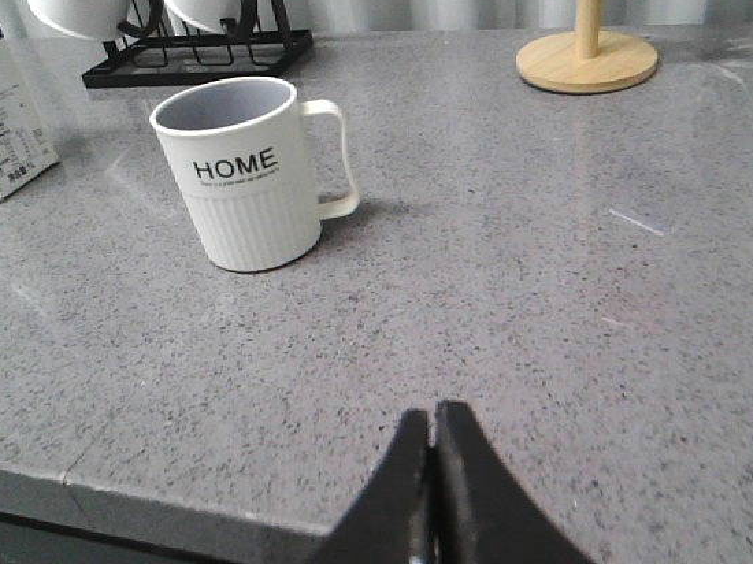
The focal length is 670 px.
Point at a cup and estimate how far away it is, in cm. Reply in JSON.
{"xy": [230, 133], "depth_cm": 35.9}
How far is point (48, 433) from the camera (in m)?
0.33
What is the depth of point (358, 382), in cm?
33.1
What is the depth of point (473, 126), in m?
0.56
